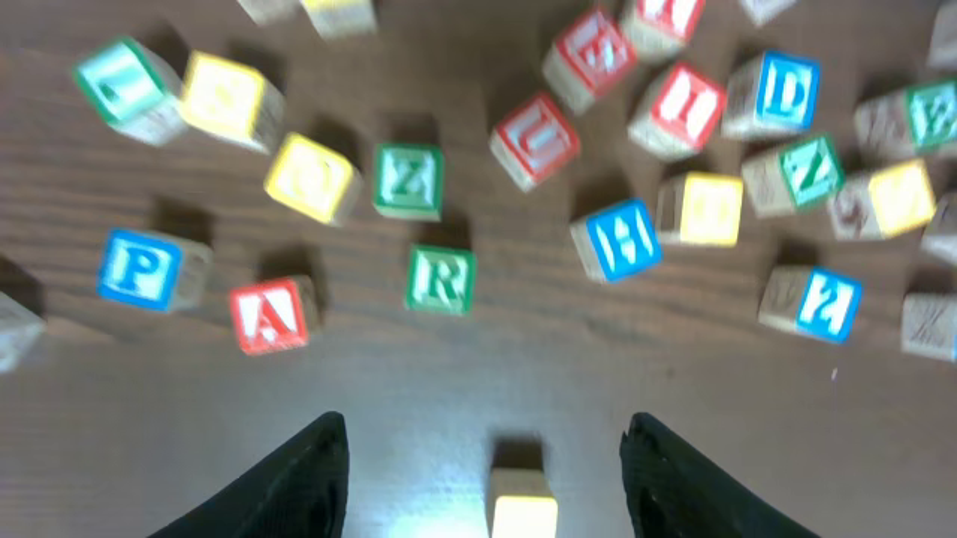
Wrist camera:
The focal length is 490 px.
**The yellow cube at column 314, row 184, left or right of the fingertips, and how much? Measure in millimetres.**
That's 74 mm to the left.

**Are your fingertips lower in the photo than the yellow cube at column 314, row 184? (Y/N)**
Y.

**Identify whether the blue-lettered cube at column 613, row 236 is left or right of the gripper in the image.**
My answer: right.

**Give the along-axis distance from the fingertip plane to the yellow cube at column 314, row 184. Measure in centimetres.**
Estimated 14.0 cm.

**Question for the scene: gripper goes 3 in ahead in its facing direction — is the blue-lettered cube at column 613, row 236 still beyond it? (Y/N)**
Y

